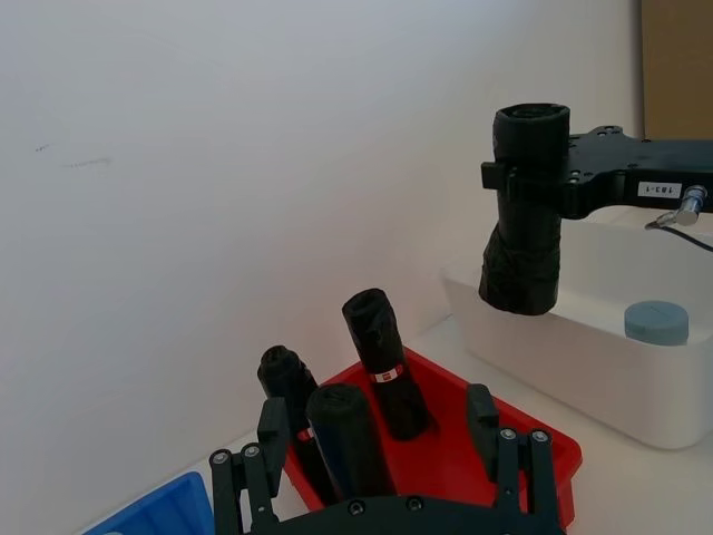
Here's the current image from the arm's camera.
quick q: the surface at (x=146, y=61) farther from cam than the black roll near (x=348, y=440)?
Yes
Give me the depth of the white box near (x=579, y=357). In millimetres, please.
Its depth is about 380mm.
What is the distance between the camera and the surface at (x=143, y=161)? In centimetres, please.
It's roughly 43.6cm from the lens.
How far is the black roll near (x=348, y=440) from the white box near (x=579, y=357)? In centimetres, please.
Somewhere around 22.8cm.
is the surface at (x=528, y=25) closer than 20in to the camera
No
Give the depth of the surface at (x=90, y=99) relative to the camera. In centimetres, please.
About 40.8cm.
